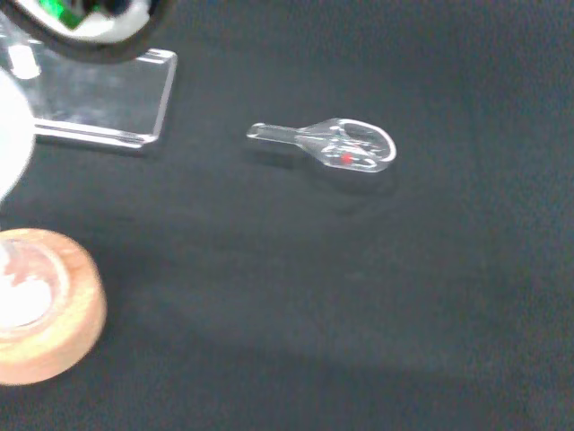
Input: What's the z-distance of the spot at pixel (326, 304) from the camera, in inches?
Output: It's about 13.5 inches away.
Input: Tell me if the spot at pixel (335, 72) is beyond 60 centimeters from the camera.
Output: no
